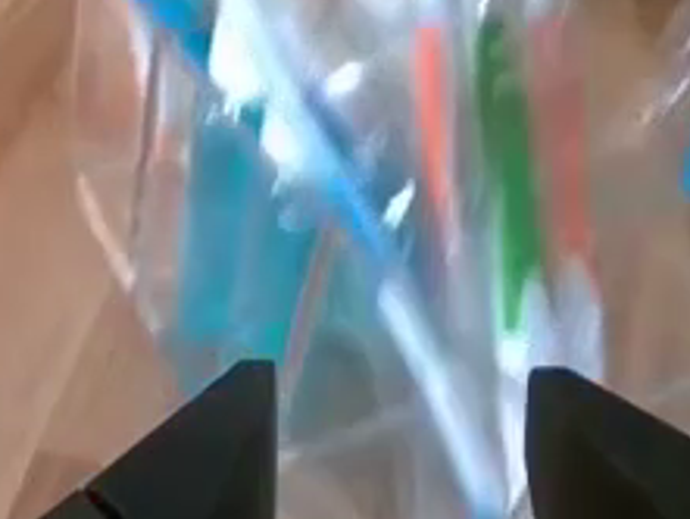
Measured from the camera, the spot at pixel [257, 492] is 87 mm away.
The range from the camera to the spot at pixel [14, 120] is 321 mm.
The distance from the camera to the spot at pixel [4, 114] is 323 mm.
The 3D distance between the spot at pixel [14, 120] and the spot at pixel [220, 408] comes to 255 mm.
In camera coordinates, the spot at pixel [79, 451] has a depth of 231 mm.
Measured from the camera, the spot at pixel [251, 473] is 85 mm away.
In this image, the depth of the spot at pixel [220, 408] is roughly 92 mm.
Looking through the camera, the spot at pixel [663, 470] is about 80 mm away.
